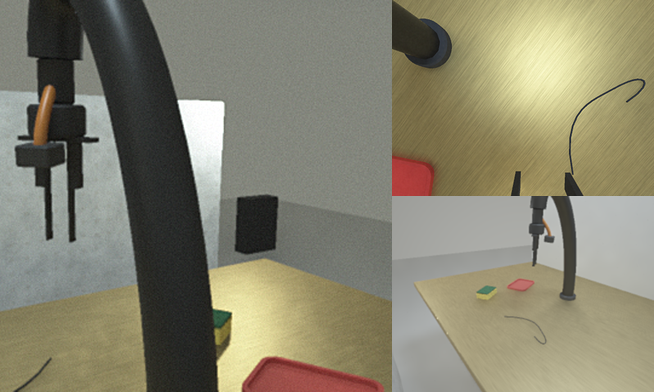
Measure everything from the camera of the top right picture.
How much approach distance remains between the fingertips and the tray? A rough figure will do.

227 mm

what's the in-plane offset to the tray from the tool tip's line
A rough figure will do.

left 307 mm; down 131 mm

